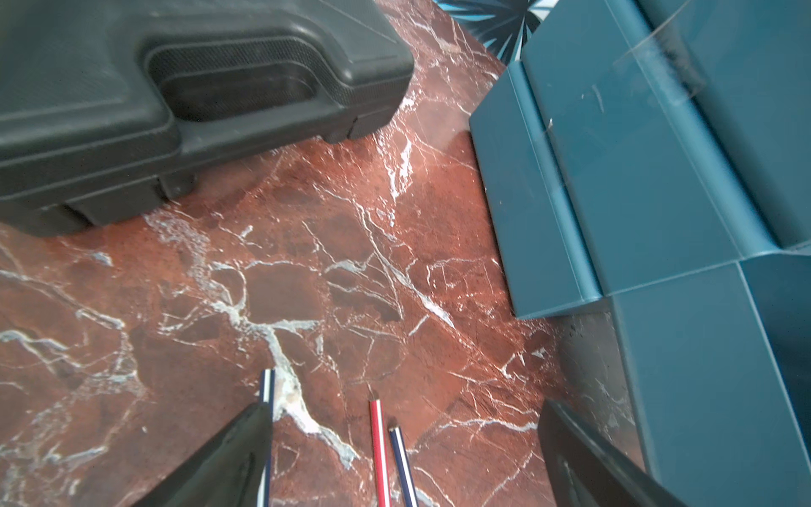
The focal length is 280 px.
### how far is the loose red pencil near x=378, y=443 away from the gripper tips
9.0 cm

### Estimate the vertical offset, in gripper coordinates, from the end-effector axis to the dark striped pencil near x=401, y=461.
9.0 cm down

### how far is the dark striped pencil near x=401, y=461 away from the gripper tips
9.7 cm

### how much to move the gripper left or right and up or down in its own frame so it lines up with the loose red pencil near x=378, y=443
1.5 cm left; 8.0 cm down

